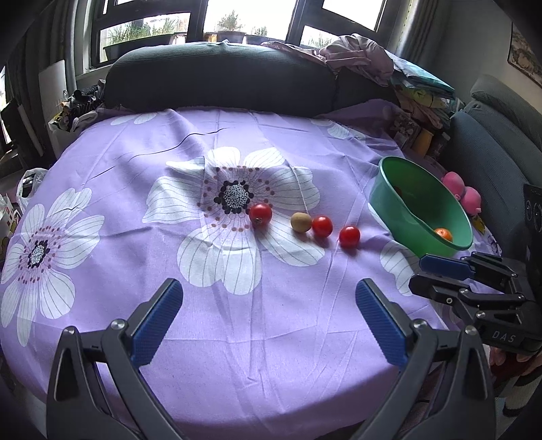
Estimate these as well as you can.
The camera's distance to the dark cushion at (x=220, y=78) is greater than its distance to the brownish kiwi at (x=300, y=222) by 22.6 centimeters.
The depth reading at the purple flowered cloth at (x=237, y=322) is 16.6 centimeters.
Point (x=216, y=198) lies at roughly 25.8 centimeters from the camera.
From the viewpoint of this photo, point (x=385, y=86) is 55.5 centimeters away.
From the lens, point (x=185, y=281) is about 17.5 centimeters away.
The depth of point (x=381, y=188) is 25.9 centimeters.
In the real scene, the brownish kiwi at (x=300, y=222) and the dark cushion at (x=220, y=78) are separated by 50.1 centimeters, point to point.
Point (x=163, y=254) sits 17.8 centimeters from the camera.
